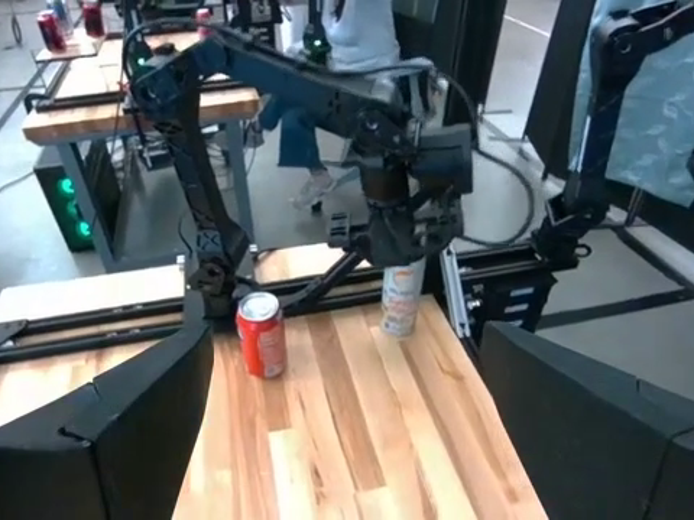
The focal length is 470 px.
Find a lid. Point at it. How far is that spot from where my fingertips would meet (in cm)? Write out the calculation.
Where the fingertips would meet: at (352, 345), depth ≈ 11.0 cm
Lid: at (259, 305), depth ≈ 64.3 cm
Ahead = object depth - fingertip depth = 64.3 - 11.0 = 53.3 cm
Right of the fingertips ≈ -7.9 cm
Down from the fingertips ≈ 3.8 cm
Distance = √(ahead² + right² + down²) = √(53.3² + (-7.9)² + 3.8²) = 54.0 cm
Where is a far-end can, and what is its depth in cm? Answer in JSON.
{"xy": [51, 33], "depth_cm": 156.9}
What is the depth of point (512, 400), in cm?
9.4
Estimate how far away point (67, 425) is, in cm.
6.1
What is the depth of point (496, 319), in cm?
89.2
